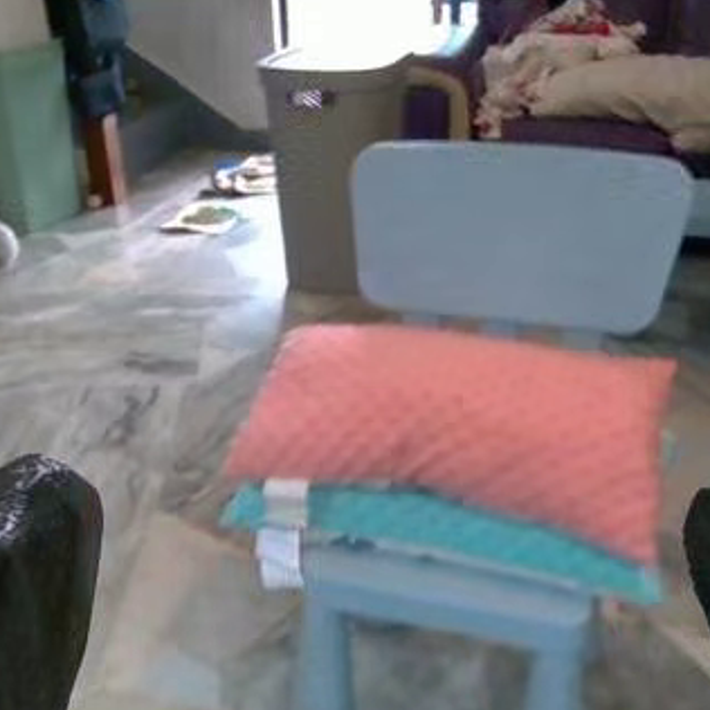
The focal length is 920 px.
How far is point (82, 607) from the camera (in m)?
0.099
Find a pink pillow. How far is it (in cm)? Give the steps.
Position in the image: (542, 434)
Edges: (254, 408), (659, 462)
Size in the image = sqrt((659 - 254)^2 + (462 - 408)^2) = 409 px
Real size ≈ 39.2 cm
Depth = focal length * real size / size in the image = 920 * 39.2 / 409 = 88.2 cm
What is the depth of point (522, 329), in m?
1.015
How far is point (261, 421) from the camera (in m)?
0.920
